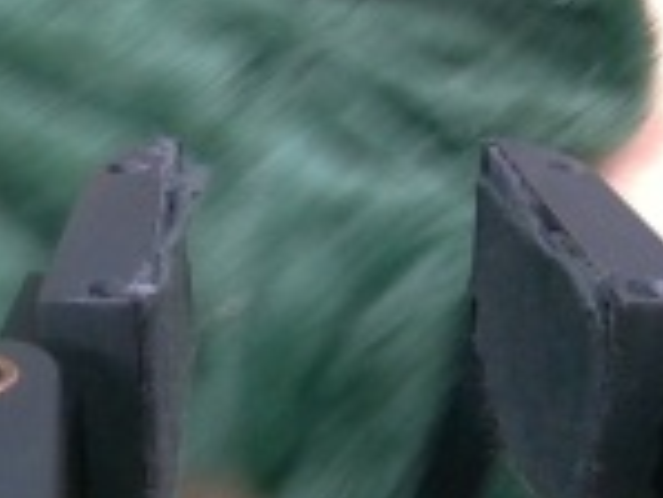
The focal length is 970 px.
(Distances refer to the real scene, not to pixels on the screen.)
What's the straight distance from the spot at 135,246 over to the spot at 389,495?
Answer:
approximately 6.4 cm
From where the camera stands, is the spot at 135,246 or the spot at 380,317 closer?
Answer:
the spot at 135,246
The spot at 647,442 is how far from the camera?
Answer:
approximately 7.7 cm
